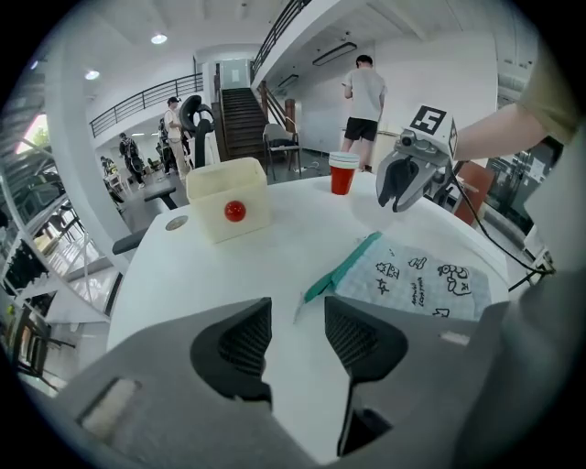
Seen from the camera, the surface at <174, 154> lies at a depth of 214 centimeters.
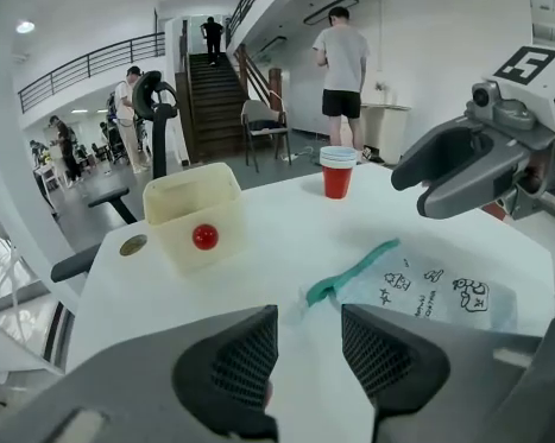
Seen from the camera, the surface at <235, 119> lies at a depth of 319 centimeters.
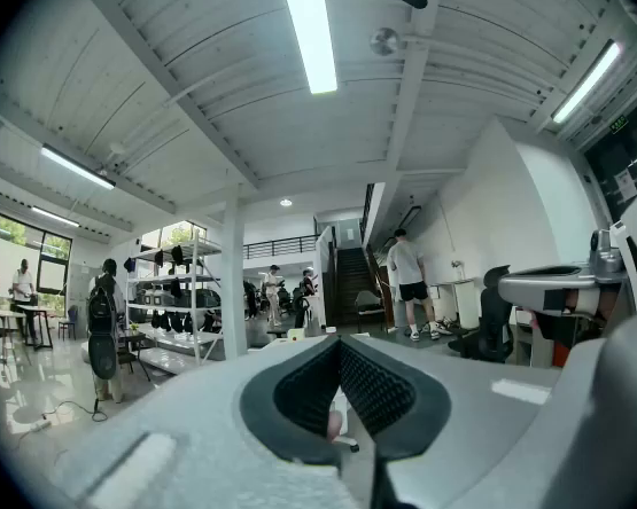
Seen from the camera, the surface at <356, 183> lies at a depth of 238 centimeters.
